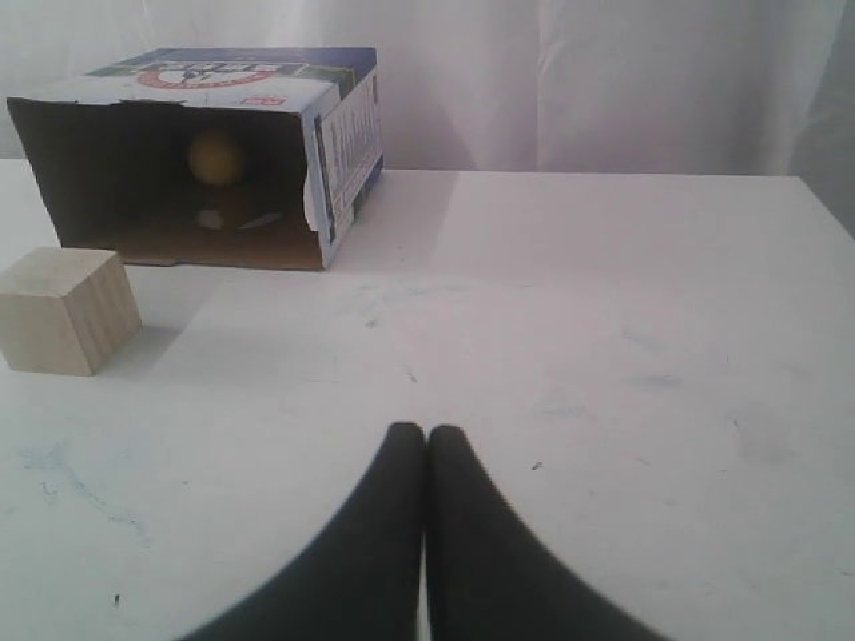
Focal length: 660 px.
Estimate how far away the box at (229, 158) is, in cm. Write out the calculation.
Actual span ≈ 32.1 cm
Opposite edges: (28, 158), (382, 158)
Apparent span = 382 − 28 = 354 px
Distance from the camera = focal length × actual span / apparent span = 660 × 32.1 / 354 = 59.8 cm
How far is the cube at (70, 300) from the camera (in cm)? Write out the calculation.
Actual span ≈ 8.4 cm
Opposite edges: (70, 250), (70, 374)
Apparent span = 374 − 250 = 124 px
Distance from the camera = focal length × actual span / apparent span = 660 × 8.4 / 124 = 44.7 cm
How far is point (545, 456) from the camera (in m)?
0.357
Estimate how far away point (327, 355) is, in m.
0.443
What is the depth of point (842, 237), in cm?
55.7
